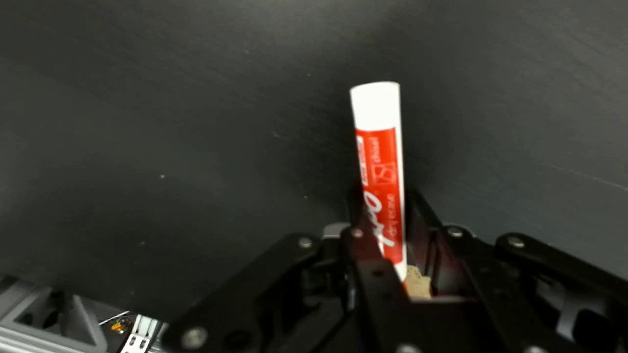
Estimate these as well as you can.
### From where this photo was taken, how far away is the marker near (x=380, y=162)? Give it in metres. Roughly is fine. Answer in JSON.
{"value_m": 0.14}

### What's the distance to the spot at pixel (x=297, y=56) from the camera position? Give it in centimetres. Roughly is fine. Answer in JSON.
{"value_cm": 15}

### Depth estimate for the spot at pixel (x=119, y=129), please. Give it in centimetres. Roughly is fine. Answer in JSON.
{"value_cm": 16}

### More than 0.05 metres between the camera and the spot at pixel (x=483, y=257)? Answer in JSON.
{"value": true}

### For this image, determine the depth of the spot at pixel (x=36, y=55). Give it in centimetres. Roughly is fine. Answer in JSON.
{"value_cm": 14}

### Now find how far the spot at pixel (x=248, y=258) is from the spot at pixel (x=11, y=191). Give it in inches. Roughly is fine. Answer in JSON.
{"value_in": 4}

